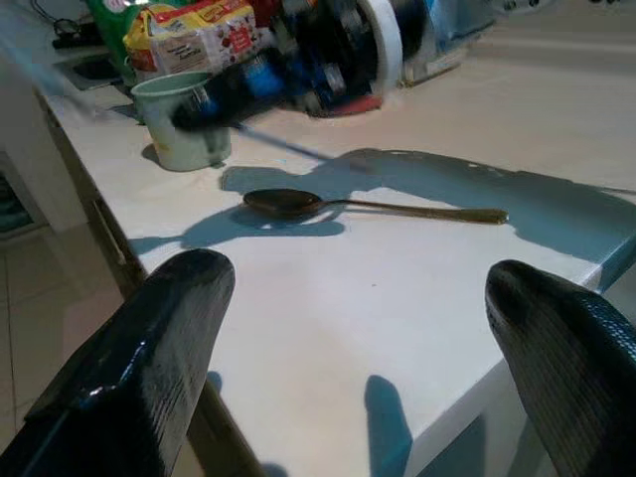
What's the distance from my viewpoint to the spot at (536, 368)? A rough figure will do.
79 millimetres

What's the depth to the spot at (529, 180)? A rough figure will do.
309 millimetres

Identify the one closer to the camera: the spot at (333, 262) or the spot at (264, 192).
the spot at (333, 262)

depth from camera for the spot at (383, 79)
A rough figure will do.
211 millimetres

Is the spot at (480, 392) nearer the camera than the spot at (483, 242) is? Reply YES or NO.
YES

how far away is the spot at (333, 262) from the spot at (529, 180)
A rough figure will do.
173 millimetres

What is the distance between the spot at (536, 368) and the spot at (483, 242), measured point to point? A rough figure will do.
186 millimetres

